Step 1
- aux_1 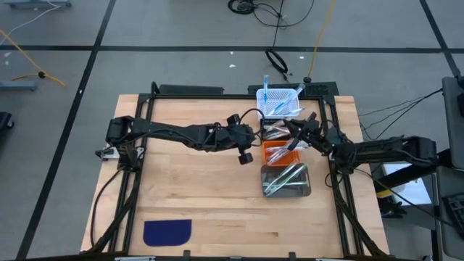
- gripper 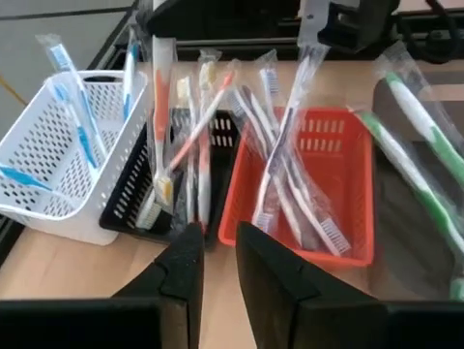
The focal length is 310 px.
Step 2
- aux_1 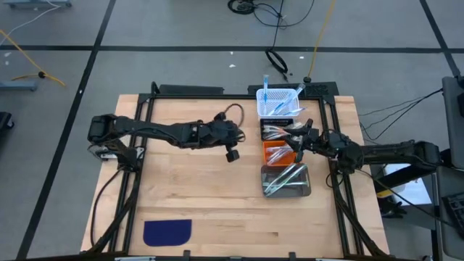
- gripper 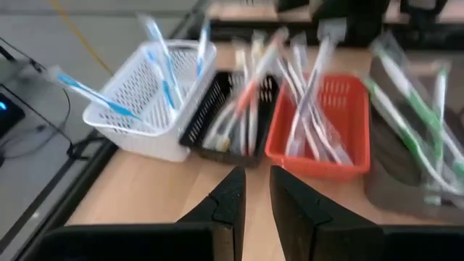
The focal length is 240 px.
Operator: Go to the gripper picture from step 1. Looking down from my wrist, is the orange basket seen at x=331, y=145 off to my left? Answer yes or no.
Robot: no
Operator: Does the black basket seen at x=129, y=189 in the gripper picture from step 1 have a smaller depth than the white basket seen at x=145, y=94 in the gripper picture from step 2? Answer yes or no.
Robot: yes
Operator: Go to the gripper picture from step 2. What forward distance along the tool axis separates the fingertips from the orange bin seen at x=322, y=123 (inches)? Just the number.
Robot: 7.6
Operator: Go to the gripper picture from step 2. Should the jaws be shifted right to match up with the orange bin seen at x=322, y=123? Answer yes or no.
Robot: yes
